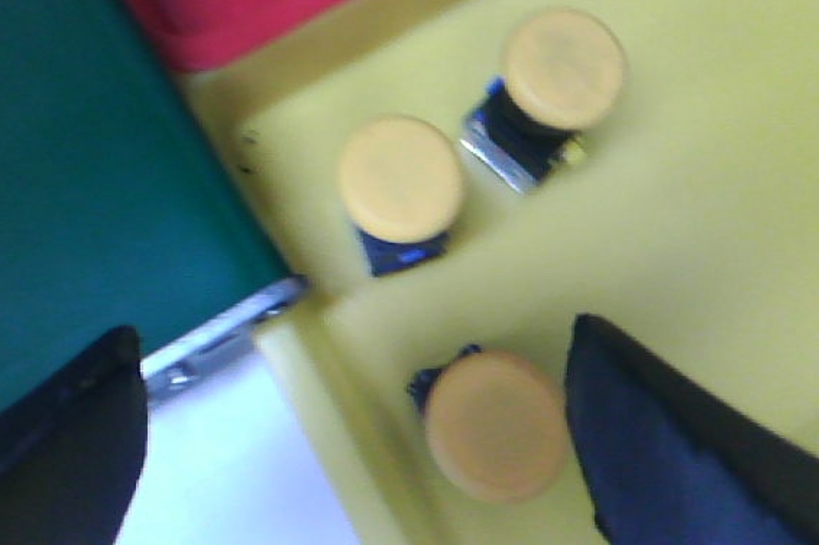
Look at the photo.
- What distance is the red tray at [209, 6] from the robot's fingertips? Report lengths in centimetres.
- 22.3 cm
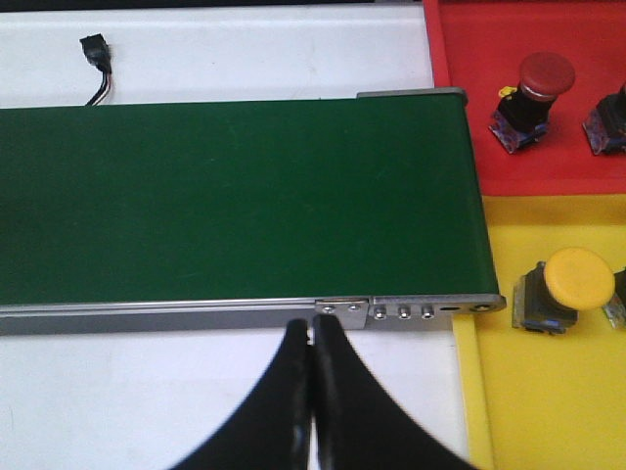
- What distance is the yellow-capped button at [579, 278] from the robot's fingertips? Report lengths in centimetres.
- 22.1 cm
